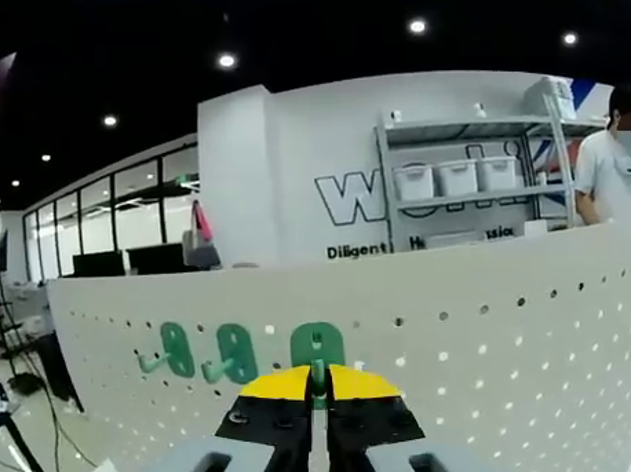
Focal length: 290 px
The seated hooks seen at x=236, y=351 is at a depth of 0.175 meters.
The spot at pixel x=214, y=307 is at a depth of 0.176 meters.
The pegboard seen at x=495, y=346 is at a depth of 0.143 meters.
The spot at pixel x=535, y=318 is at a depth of 0.137 meters.
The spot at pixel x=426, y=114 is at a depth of 2.408 meters.
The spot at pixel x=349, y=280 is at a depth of 0.158 meters.
